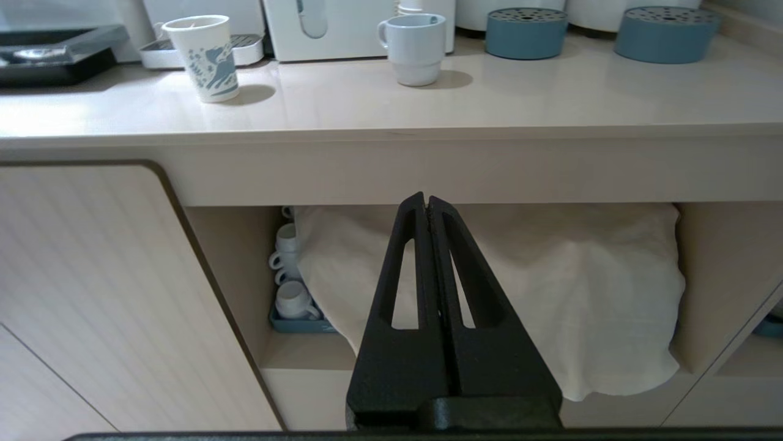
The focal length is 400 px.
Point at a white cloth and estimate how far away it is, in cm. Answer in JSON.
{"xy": [551, 282], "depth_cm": 70.5}
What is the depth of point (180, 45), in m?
0.47
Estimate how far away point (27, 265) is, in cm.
59.7
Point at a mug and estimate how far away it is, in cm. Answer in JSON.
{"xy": [415, 48], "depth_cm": 49.9}
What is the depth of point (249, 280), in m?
0.74
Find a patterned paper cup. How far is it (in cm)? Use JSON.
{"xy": [205, 56], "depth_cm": 47.9}
